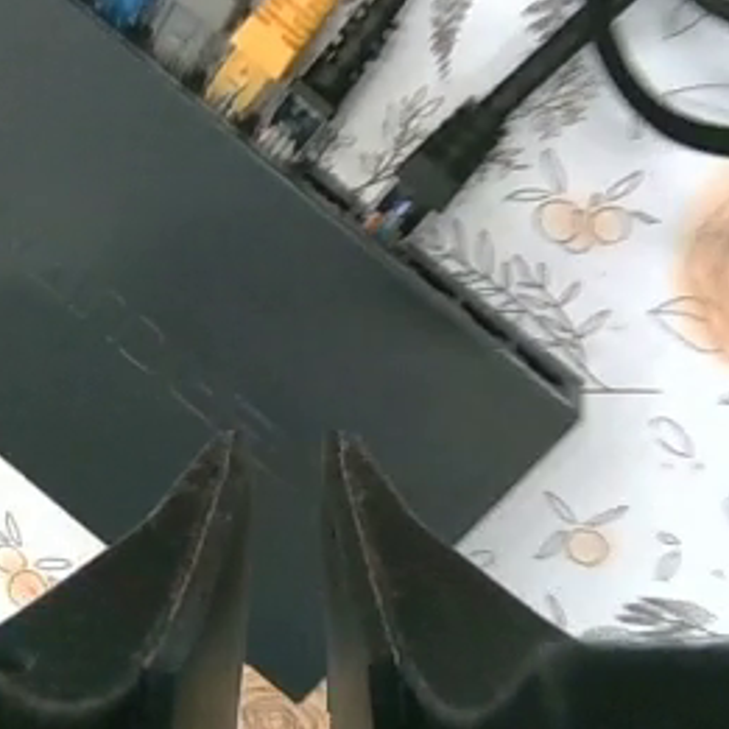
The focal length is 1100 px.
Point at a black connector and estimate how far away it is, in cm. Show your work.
Pixel: (425, 182)
Opposite edges: (374, 235), (493, 116)
Size in the image = √((493 - 374)² + (235 - 116)²) = 168 px
Physical size ≈ 3.4 cm
Depth = focal length × physical size / size in the image = 1100 × 3.4 / 168 = 22.3 cm
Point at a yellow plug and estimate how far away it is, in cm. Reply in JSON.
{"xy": [272, 40], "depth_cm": 22.4}
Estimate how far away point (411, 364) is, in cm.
22.9
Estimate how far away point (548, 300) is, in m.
0.24
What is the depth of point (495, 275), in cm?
24.2
